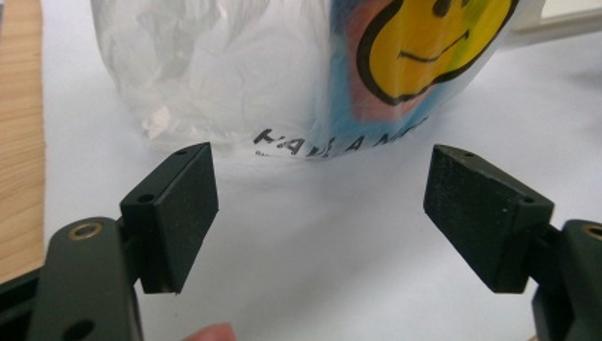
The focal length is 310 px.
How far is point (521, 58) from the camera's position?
0.326 meters

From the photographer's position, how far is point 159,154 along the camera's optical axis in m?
0.202

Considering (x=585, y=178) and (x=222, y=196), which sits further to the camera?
(x=585, y=178)

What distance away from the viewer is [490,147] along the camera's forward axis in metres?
0.239

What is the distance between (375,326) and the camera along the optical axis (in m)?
0.154

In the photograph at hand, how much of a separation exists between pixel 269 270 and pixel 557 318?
0.408 ft

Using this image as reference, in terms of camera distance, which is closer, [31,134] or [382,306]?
[382,306]

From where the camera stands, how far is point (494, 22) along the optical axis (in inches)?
6.90

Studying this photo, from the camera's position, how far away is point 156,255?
75 millimetres

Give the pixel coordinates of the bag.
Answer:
(298, 70)

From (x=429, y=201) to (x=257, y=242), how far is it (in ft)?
0.329

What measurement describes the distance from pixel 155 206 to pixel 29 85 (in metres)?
0.271

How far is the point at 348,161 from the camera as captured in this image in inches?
8.43

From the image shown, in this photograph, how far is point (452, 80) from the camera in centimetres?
20.6

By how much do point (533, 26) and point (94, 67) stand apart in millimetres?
441

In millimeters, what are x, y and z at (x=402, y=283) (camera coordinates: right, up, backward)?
(56, -62, -168)

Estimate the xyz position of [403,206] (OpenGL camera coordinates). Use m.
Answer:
(0.067, -0.024, -0.197)

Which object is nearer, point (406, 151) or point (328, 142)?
point (328, 142)
